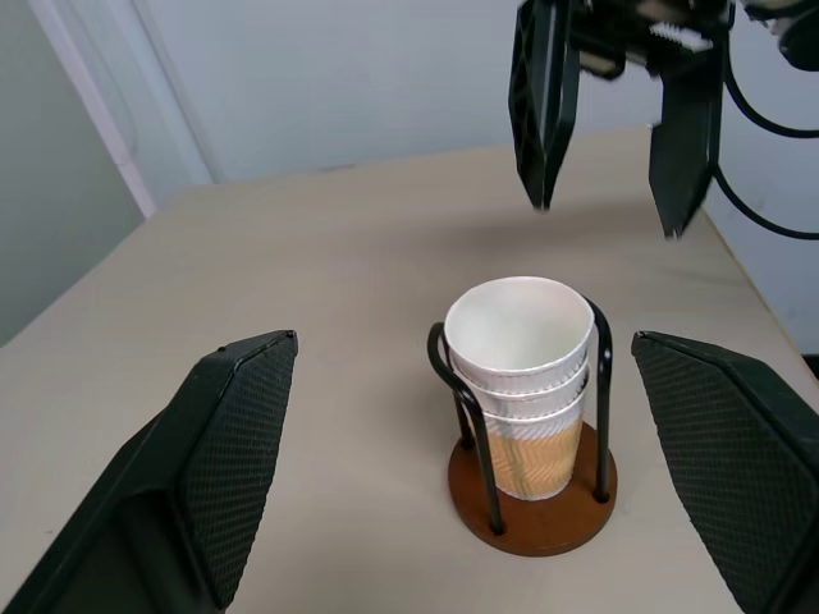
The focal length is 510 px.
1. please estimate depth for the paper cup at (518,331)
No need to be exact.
28 cm
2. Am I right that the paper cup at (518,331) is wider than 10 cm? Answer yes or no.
no
